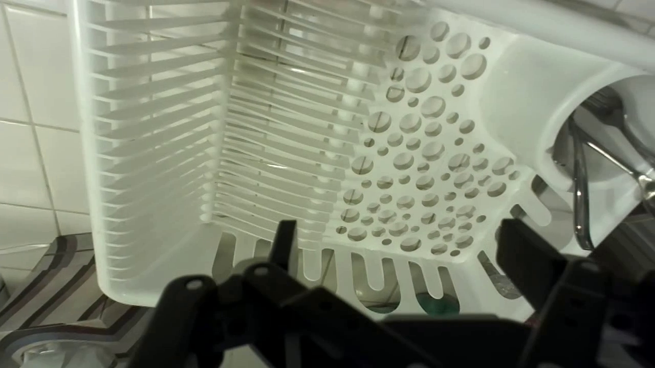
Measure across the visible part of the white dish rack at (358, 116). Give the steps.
Real span ≈ 36.4 cm
Opposite edges: (85, 155), (551, 160)
Span in the image = √((551 − 85)² + (160 − 155)²) = 466 px
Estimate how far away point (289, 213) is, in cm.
43.0
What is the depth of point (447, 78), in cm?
36.0
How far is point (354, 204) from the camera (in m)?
0.447
